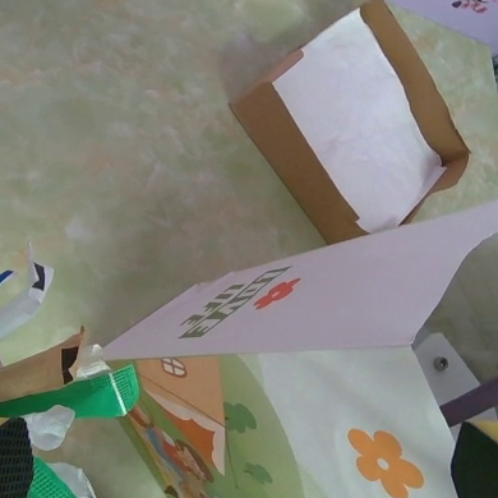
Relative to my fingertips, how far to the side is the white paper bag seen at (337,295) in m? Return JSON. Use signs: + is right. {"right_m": 0.038}
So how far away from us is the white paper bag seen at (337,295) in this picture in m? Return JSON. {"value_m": 0.199}
